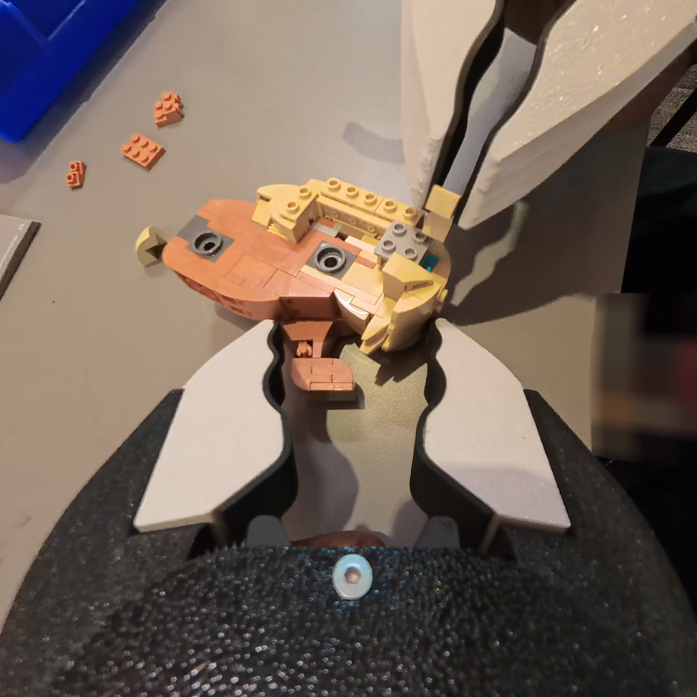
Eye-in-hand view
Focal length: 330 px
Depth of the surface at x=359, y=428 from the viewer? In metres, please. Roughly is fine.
around 0.14m

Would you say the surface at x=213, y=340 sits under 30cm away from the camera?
yes

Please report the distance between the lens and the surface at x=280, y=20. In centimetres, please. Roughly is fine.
around 22cm

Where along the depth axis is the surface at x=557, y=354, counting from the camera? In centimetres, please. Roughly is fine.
around 14cm

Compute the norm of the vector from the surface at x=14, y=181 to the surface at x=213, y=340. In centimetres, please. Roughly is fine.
around 19cm

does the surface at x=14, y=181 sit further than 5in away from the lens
yes

